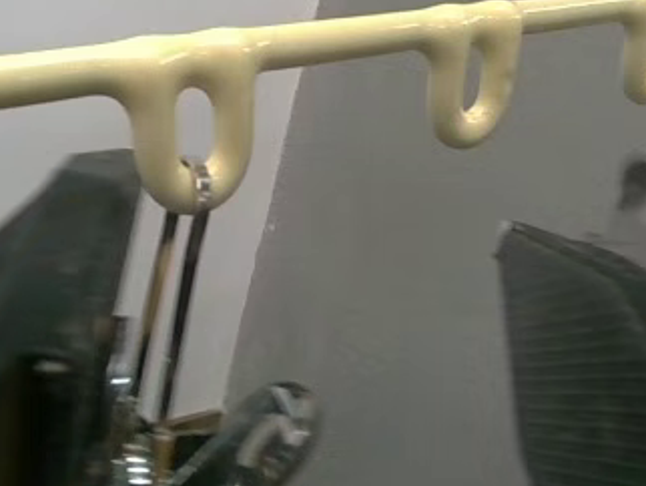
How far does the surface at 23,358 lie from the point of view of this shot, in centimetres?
Close to 6.4 cm.
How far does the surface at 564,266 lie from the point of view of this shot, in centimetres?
Close to 9.3 cm.
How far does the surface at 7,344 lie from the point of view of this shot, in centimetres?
Close to 6.4 cm.
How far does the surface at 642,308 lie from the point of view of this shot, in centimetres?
Close to 8.0 cm.
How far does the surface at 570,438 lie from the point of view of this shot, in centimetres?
Close to 8.3 cm.
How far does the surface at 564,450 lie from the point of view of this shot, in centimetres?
Close to 8.3 cm.
